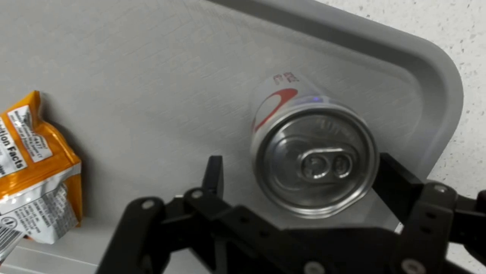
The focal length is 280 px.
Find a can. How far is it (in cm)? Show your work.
Position in the image: (314, 150)
Edge pixels: (268, 197), (340, 102)
Apparent size = √((340 - 268)² + (197 - 102)²) = 119 px
Real size ≈ 5.3 cm
Depth = focal length · real size / apparent size = 280 · 5.3 / 119 = 12.5 cm
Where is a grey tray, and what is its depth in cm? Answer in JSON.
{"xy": [147, 69], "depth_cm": 21.1}
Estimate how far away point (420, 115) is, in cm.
22.1
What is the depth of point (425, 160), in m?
0.22
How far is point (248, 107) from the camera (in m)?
0.22
